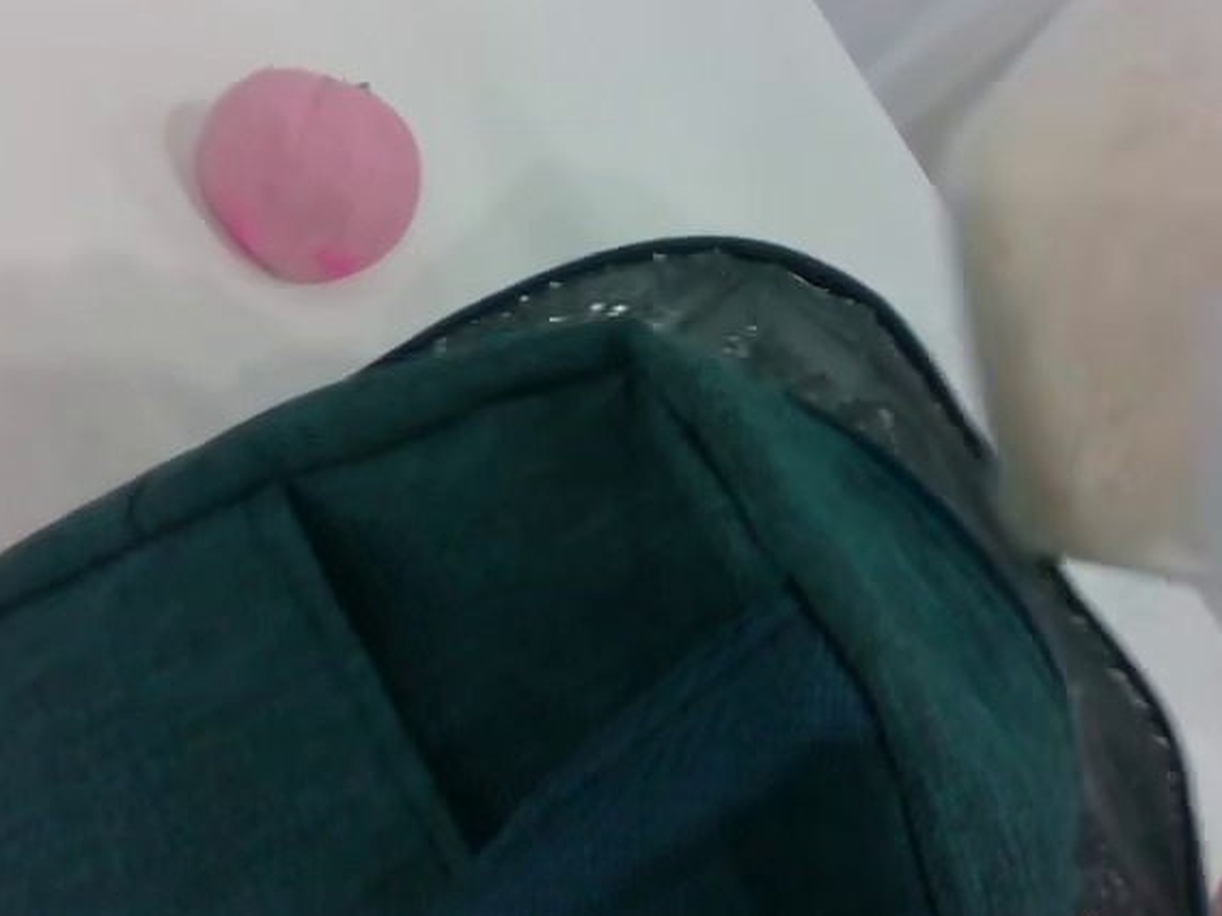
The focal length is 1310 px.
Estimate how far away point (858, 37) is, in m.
1.073
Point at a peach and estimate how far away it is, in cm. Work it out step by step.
Pixel: (311, 173)
Edge pixels: (197, 147), (415, 209)
Size in the image = √((415 − 197)² + (209 − 147)²) = 227 px
Real size ≈ 6.8 cm
Depth = focal length × real size / size in the image = 1310 × 6.8 / 227 = 39.2 cm
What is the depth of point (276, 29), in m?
0.460
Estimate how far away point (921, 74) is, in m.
1.252
